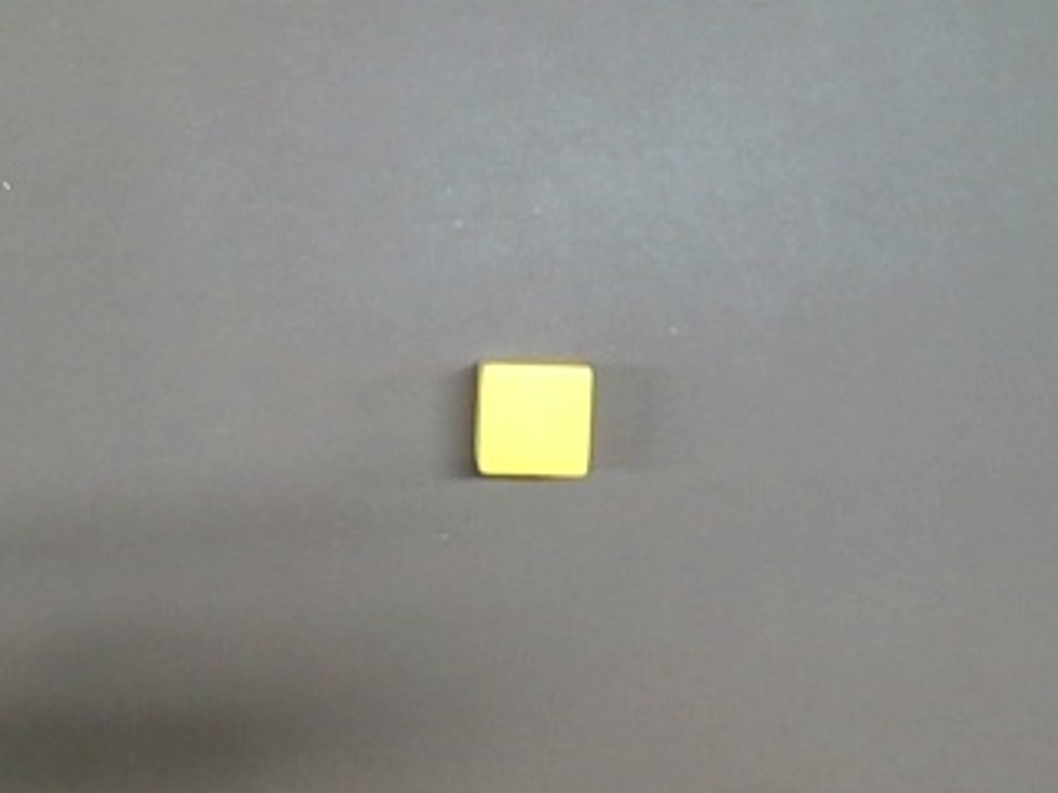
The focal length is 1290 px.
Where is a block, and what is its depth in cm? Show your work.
Pixel: (532, 403)
Edge pixels: (479, 419), (592, 419)
Span in the image = 592 − 479 = 113 px
Real span ≈ 5.2 cm
Distance from the camera = focal length × real span ÷ span in the image = 1290 × 5.2 ÷ 113 = 59.4 cm
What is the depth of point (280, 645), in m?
0.654
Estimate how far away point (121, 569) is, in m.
0.646
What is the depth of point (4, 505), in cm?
64.1
